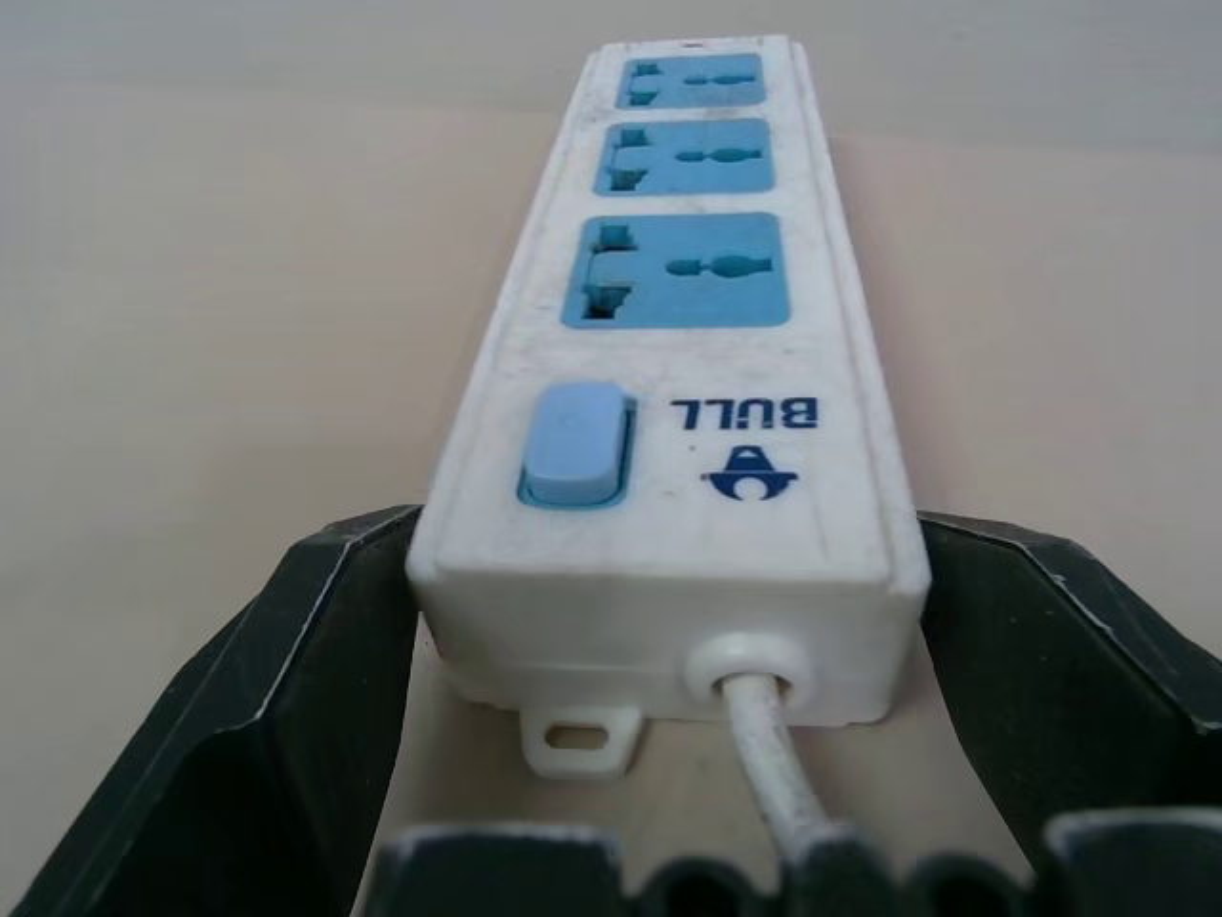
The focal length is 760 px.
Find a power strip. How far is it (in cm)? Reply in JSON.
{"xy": [669, 511], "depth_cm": 8.4}
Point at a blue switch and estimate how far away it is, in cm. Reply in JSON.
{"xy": [575, 467], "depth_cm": 8.5}
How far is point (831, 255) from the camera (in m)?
0.121
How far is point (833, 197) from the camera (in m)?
0.134
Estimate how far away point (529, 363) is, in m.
0.105
